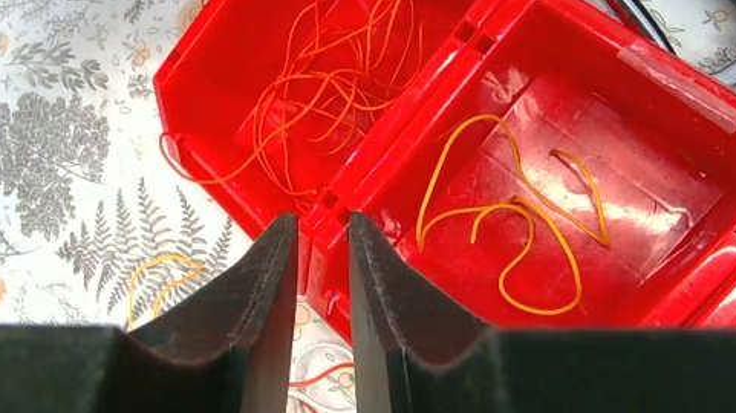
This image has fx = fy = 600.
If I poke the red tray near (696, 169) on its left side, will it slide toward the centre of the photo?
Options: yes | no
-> no
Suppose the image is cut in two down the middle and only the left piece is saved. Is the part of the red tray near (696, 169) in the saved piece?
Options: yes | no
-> no
